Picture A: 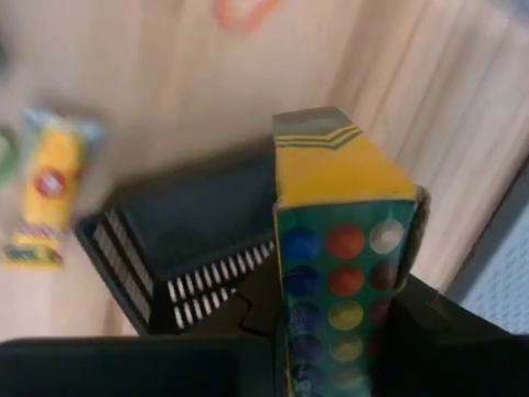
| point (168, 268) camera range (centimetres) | 27.3 |
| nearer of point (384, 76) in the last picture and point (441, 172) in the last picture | point (384, 76) in the last picture |
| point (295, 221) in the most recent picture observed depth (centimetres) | 6.3 |
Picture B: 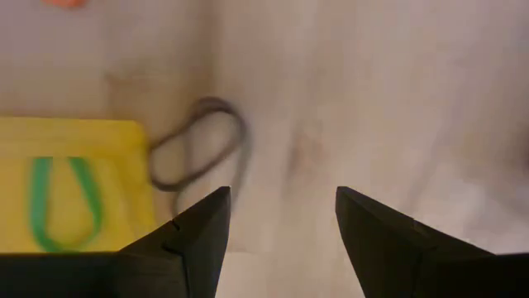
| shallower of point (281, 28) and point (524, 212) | point (281, 28) |
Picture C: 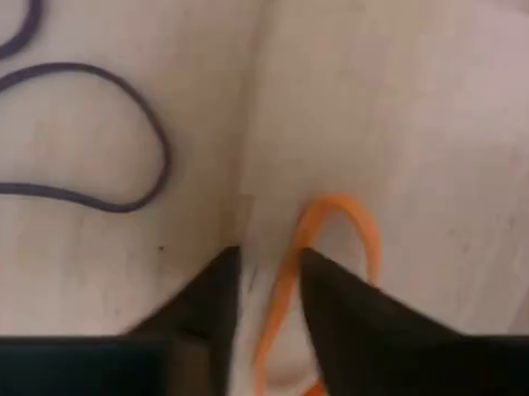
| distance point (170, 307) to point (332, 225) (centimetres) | 5.3 |
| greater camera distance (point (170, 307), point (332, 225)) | point (332, 225) |
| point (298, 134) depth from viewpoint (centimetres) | 9.2 |
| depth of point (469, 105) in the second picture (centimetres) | 14.7 |
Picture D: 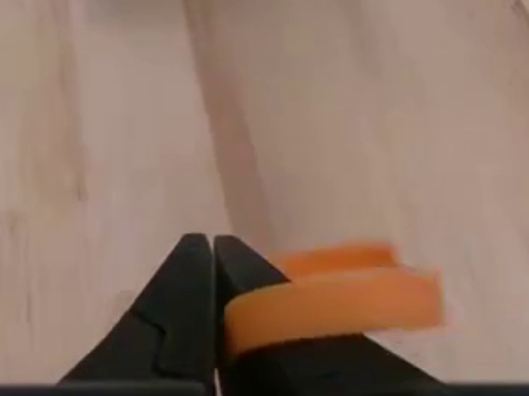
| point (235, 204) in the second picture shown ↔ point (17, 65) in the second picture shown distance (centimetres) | 12.1 |
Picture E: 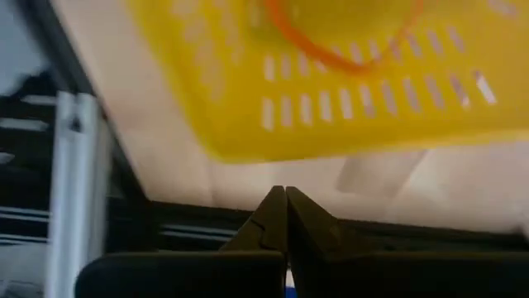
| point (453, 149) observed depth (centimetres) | 15.5 |
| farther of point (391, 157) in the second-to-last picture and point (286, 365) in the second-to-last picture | point (391, 157) in the second-to-last picture |
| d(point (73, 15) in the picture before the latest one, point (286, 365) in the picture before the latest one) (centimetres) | 20.7 |
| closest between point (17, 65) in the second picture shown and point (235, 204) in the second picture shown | point (17, 65) in the second picture shown |
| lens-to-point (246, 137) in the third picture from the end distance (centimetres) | 9.0 |
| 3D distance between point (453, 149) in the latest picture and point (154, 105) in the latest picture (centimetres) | 17.4 |
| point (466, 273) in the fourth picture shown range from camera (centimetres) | 21.0 |
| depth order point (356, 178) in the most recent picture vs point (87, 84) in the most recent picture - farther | point (356, 178) in the most recent picture |
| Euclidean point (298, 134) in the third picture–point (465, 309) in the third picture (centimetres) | 7.8 |
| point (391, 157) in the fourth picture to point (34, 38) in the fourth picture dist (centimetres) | 14.4 |
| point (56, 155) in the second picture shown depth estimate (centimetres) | 13.3 |
